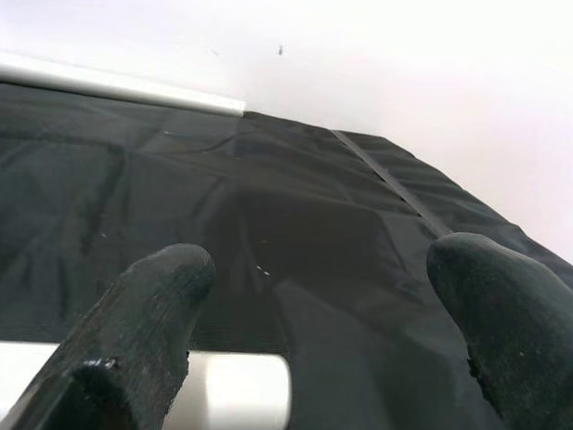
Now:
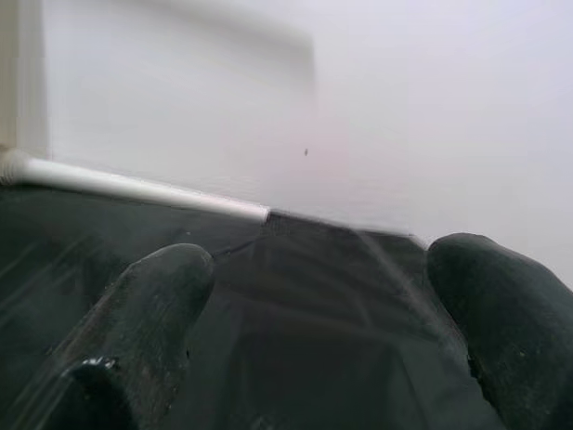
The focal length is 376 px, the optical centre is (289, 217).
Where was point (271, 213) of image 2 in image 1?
[247, 111]
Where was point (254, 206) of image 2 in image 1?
[230, 102]
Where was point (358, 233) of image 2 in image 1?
[334, 132]
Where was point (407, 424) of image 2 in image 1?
[393, 269]
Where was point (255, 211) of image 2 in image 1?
[231, 107]
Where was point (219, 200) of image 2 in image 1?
[193, 96]
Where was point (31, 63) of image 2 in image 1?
out of view
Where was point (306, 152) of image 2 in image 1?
[281, 43]
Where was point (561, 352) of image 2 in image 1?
on the gripper
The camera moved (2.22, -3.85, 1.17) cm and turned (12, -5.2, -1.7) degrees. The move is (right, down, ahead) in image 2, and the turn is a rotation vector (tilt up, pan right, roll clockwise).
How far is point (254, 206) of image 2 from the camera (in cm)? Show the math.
Match in image 1: (230, 102)
Lens distortion: small
Without the rotation = (230, 102) rotated by (-12, 5.2, 1.7) degrees = (268, 184)
Parallax in y = 184 − 206 = -22 px
Pixels from centre = 184 − 217 = -33 px
Depth = (focal length × move down − pixels from centre × move ahead) ÷ parallax = (376 × (-3.85) − (-33) × 1.17) ÷ (-22) = (-1447.6 − (-38.61)) ÷ (-22) = -1408.99 ÷ (-22) = 64.0 cm
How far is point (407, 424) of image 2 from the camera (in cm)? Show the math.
Match in image 1: (393, 269)
Lens distortion: small
Without the rotation = (393, 269) rotated by (-12, 5.2, 1.7) degrees = (435, 360)
Parallax in y = 360 − 424 = -64 px
Pixels from centre = 360 − 217 = 143 px
Depth = (focal length × move down − pixels from centre × move ahead) ÷ parallax = (376 × (-3.85) − 143 × 1.17) ÷ (-64) = (-1447.6 − 167.31) ÷ (-64) = -1614.91 ÷ (-64) = 25.2 cm
